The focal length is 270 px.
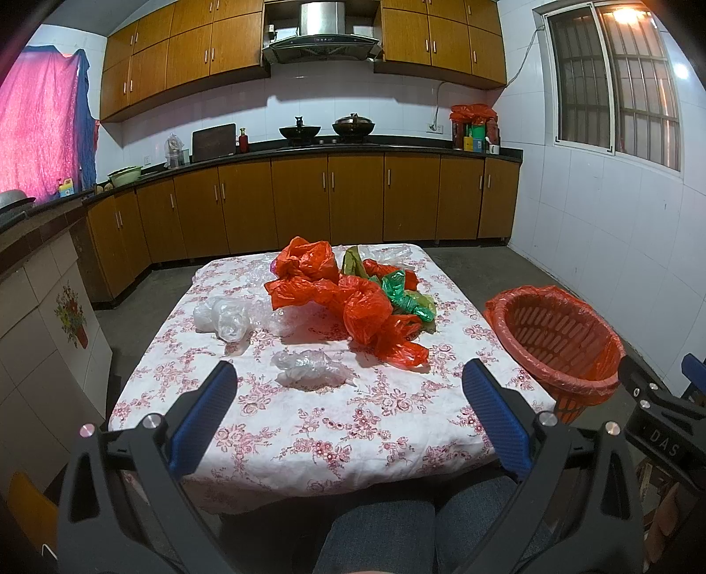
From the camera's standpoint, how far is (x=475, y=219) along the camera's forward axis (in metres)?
1.958

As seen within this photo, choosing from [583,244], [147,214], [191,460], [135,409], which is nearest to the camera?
[191,460]

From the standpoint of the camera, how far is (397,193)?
180.3 cm

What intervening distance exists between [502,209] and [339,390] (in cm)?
220.2

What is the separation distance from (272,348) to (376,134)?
2.233 m

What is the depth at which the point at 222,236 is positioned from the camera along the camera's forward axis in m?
1.784

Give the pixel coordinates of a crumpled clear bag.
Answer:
[311, 369]

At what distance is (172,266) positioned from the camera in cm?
187.0

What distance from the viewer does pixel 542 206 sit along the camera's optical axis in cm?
160.0

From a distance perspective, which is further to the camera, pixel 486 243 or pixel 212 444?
pixel 486 243

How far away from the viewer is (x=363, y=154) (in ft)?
5.411

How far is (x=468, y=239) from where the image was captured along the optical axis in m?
2.050

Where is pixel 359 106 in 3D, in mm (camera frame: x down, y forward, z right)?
(-1552, 1928, 67)

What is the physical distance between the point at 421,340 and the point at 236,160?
173.7 cm

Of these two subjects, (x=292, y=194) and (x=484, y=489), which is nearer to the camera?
(x=484, y=489)

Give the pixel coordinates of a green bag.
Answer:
[404,300]

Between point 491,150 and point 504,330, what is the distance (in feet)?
7.114

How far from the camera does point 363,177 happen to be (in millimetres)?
1725

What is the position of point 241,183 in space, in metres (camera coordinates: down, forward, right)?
(-0.711, 1.633, -0.750)
